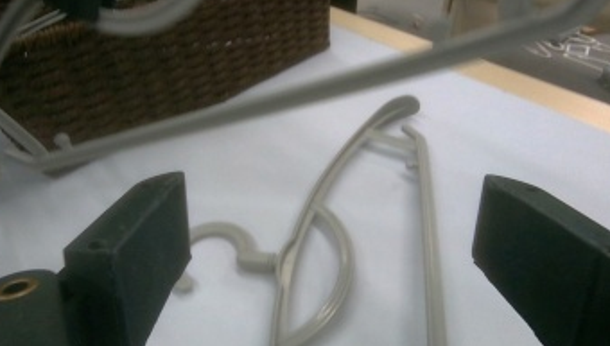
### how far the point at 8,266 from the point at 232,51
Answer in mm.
around 280 mm

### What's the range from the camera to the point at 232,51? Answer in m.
around 0.417 m

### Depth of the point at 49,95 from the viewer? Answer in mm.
around 308 mm

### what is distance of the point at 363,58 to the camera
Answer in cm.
around 51.1 cm

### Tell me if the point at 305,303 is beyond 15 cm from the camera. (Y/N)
Y

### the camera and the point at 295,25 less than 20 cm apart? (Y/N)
N

